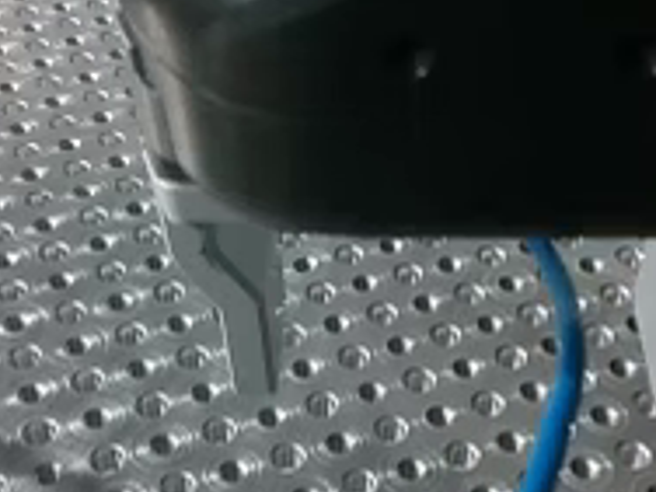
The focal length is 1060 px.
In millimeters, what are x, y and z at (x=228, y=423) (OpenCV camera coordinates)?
(-26, 47, 278)

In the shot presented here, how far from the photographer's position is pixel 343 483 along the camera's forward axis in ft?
0.87

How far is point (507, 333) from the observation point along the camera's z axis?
0.31 meters

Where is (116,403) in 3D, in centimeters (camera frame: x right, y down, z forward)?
(-5.6, 4.2, 28.3)

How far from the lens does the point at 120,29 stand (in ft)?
1.44

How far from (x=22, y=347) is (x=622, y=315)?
0.570 feet

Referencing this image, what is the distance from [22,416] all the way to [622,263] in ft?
0.61

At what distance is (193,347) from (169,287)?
0.03m

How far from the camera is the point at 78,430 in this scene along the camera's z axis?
27.5 centimetres

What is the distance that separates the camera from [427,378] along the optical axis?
0.29 metres

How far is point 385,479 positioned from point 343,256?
9.0cm

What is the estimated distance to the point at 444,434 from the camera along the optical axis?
276mm

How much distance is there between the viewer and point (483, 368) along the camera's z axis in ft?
0.97

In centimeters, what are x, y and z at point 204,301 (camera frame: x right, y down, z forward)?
(-3.6, 1.7, 31.4)

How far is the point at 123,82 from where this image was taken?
40.8 cm

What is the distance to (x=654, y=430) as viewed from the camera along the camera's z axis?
27.9cm
